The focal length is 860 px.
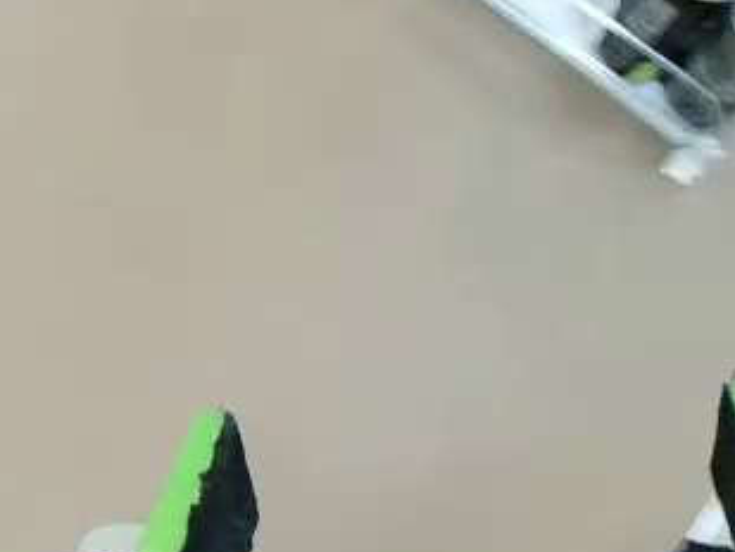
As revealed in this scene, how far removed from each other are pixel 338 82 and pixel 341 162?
51 mm

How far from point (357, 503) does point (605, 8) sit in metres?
0.34

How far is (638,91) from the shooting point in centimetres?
51.1

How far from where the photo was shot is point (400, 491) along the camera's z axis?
0.48 m

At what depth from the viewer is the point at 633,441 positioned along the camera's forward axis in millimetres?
492

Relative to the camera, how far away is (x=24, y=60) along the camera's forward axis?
1.644 feet

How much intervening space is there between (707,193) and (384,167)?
0.21m

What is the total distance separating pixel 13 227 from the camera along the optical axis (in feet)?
1.59

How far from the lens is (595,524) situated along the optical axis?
48.4 centimetres

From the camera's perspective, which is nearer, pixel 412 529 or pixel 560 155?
pixel 412 529

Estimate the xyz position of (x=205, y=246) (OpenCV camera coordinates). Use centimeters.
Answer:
(-9.3, -1.6, 49.2)

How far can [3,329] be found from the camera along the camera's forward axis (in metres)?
0.48

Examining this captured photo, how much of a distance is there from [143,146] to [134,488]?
19.9cm

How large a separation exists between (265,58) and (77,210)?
0.479ft

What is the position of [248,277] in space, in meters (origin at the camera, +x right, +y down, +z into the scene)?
(-0.068, 0.001, 0.491)

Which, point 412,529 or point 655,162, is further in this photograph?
point 655,162

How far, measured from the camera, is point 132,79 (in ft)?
1.65

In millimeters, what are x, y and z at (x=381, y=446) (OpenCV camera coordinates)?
(7, 97, 483)

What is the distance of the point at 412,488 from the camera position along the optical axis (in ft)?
1.58

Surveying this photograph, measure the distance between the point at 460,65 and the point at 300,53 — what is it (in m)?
0.10
